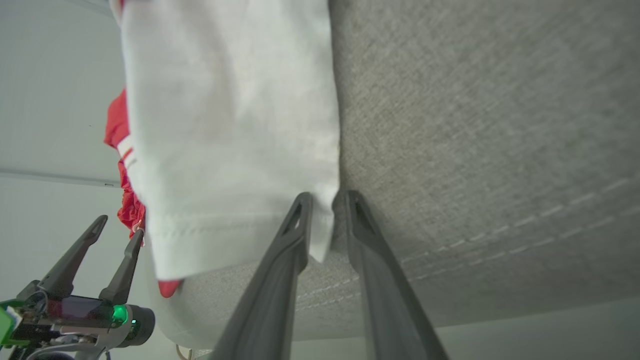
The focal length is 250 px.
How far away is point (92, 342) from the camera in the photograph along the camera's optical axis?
0.223 metres

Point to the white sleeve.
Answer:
(225, 124)

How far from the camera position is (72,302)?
0.215 m

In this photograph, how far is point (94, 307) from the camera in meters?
0.235

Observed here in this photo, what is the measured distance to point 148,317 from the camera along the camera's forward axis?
0.930 ft

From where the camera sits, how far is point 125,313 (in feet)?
0.859

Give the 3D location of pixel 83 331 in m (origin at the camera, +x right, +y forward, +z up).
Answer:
(-0.221, 0.218, -0.143)

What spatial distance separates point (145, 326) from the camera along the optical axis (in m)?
0.274

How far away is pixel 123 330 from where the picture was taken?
0.252 m

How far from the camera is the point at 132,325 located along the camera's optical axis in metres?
0.263
